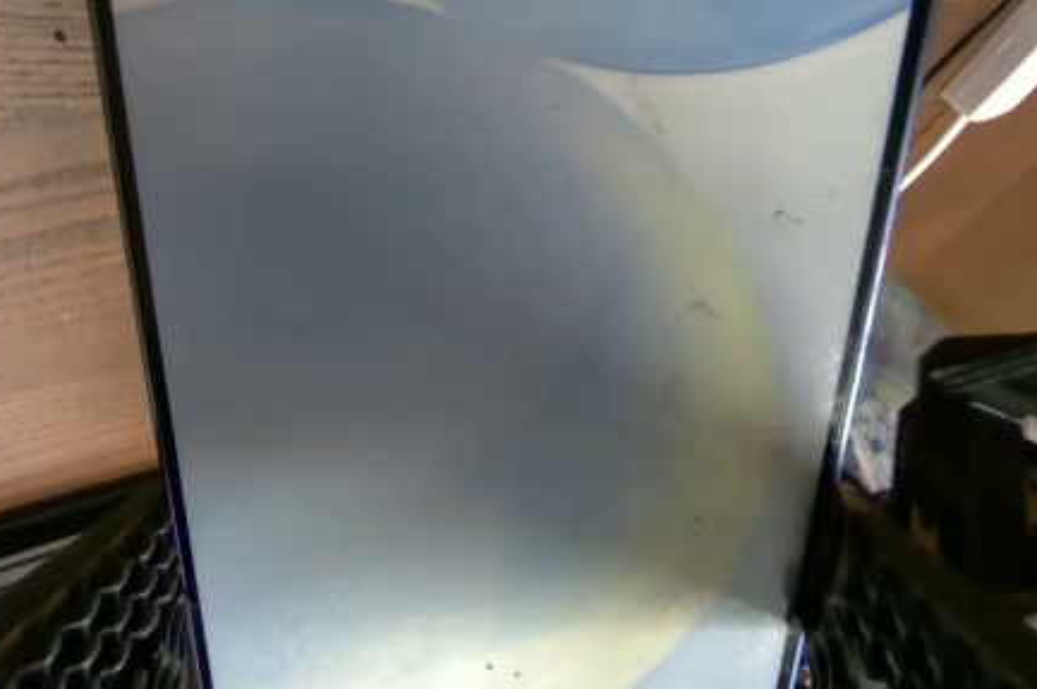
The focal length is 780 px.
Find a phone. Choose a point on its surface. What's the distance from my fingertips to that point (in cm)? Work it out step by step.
Where the fingertips would meet: pixel (459, 534), depth ≈ 9.5 cm
Phone: pixel (508, 58), depth ≈ 7.1 cm
Forward = object depth - fingertip depth = 7.1 - 9.5 = -2.4 cm
Right of the fingertips ≈ 0.5 cm
Down from the fingertips ≈ -5.2 cm
Distance = √(forward² + right² + down²) = √((-2.4)² + 0.5² + (-5.2)²) = 5.7 cm
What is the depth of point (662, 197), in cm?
7.5
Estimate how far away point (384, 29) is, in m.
0.070
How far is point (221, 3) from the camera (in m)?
0.069
